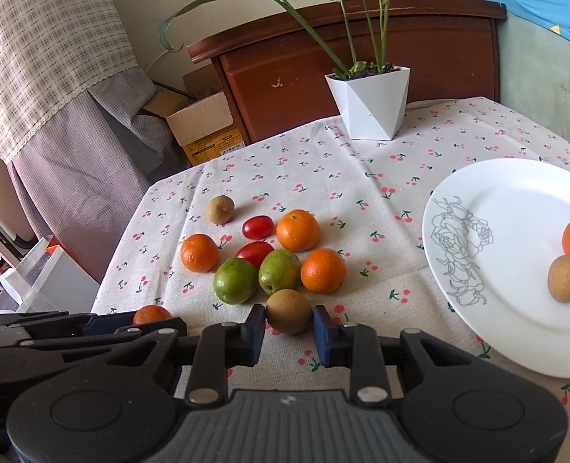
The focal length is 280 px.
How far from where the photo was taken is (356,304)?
0.17 m

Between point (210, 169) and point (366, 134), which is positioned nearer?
point (366, 134)

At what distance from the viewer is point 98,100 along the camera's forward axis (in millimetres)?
389

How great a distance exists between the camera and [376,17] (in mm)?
289

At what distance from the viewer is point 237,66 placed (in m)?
0.34

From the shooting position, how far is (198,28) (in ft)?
1.97

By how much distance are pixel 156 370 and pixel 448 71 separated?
19.34 inches

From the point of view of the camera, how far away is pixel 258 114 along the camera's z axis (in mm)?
385

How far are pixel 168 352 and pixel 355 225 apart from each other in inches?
7.01

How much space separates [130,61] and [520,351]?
0.72 metres

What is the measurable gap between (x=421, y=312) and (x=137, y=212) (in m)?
0.36

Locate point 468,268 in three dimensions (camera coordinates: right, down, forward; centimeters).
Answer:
(11.3, 2.1, 15.0)

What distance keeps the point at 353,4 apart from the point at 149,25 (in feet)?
2.03

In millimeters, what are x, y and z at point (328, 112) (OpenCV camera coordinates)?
(62, -173, 389)

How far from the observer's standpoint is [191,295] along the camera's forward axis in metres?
0.21

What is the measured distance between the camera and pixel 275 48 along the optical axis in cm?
32.1

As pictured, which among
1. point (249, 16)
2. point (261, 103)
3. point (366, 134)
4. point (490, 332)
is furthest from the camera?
point (249, 16)

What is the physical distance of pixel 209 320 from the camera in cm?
19.0

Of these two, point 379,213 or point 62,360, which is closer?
point 62,360

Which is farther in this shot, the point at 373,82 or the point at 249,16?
the point at 249,16

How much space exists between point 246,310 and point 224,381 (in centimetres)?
12.8

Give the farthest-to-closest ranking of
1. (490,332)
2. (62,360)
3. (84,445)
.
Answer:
(490,332) → (62,360) → (84,445)

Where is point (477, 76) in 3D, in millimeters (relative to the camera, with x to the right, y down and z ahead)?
(313, -259, 340)
